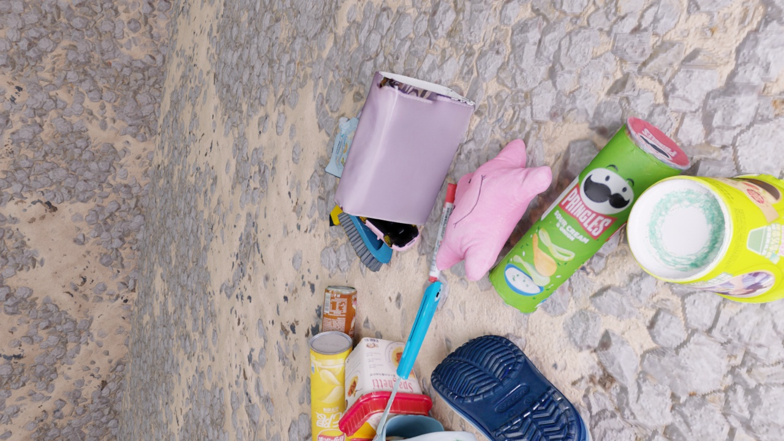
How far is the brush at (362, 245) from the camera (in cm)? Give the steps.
Edges: (338, 214), (388, 263)
Real size across the line of sight: about 11.5 cm
Apparent size = sqrt((388 - 338)^2 + (263 - 214)^2) = 70 px
Focal length: about 560 px
Distance from the camera = focal length * real size / apparent size = 560 * 11.5 / 70 = 92.0 cm
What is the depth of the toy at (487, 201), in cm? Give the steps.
Edges: (525, 144), (437, 267)
Real size across the line of sight: about 18.8 cm
Apparent size = sqrt((525 - 437)^2 + (267 - 144)^2) = 151 px
Distance from the camera = focal length * real size / apparent size = 560 * 18.8 / 151 = 69.7 cm
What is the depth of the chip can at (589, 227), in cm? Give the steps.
Edges: (667, 135), (503, 301)
Real size across the line of sight: about 24.3 cm
Apparent size = sqrt((667 - 503)^2 + (301 - 135)^2) = 233 px
Distance from the camera = focal length * real size / apparent size = 560 * 24.3 / 233 = 58.4 cm
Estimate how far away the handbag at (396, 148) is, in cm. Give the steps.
Edges: (425, 80), (379, 219)
Real size across the line of sight: about 20.8 cm
Apparent size = sqrt((425 - 379)^2 + (219 - 80)^2) = 146 px
Distance from the camera = focal length * real size / apparent size = 560 * 20.8 / 146 = 79.8 cm
